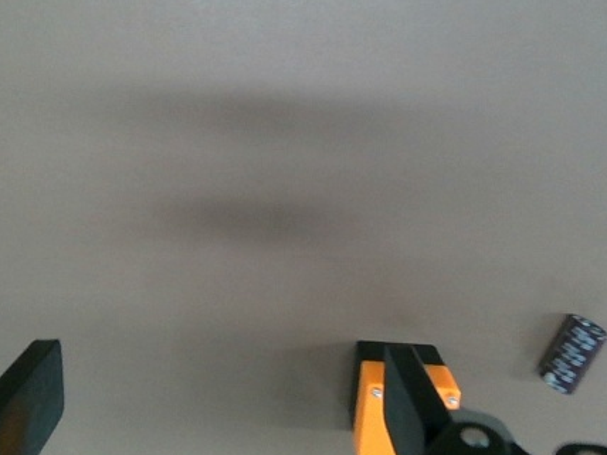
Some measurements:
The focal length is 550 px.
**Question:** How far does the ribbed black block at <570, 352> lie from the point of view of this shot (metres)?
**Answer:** 0.458 m

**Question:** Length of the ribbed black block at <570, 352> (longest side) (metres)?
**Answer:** 0.064 m

